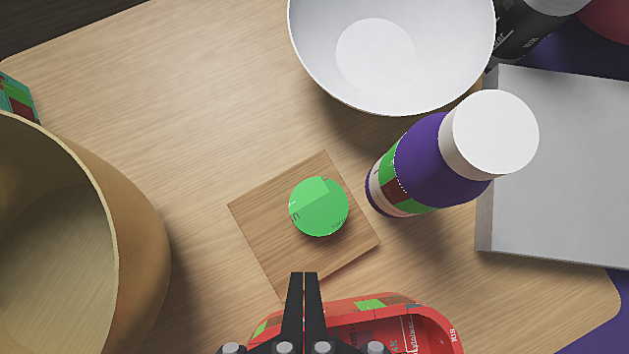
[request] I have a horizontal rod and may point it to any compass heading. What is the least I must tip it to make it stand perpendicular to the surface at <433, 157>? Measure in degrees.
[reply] 17
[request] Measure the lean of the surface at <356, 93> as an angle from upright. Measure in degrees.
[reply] 43
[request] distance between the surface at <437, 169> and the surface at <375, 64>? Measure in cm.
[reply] 14.2
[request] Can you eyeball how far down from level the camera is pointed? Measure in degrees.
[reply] 80
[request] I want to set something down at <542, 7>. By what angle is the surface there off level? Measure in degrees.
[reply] 90
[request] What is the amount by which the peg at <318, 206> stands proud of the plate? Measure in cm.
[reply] 1.9
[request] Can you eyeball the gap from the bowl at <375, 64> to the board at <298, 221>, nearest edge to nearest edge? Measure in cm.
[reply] 3.5
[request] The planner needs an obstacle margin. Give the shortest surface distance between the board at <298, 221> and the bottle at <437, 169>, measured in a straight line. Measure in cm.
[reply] 0.9
